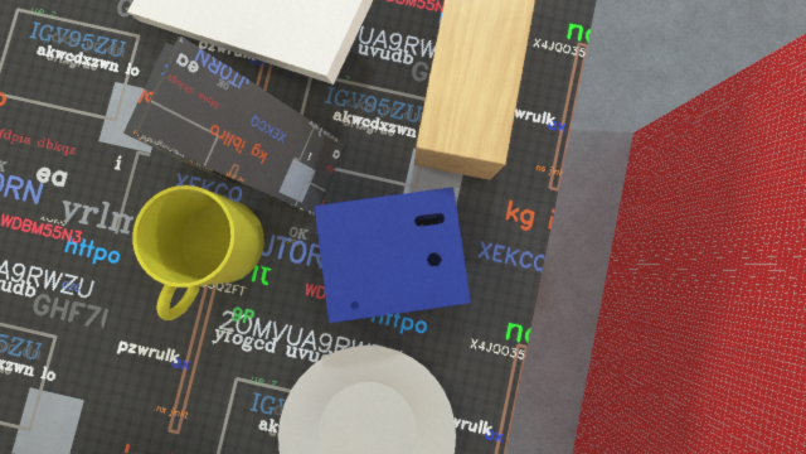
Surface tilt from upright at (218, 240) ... 90°
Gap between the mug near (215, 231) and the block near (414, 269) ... 6.3 centimetres
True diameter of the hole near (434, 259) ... 1.4 centimetres
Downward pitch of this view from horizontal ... 85°
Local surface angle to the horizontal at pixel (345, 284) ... 0°
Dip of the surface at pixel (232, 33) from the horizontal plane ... 17°
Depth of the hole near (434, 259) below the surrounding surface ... 2.7 centimetres
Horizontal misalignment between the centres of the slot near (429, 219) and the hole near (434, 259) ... 3.7 centimetres
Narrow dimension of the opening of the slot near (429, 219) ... 1.0 centimetres
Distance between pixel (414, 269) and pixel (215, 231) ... 20.9 centimetres
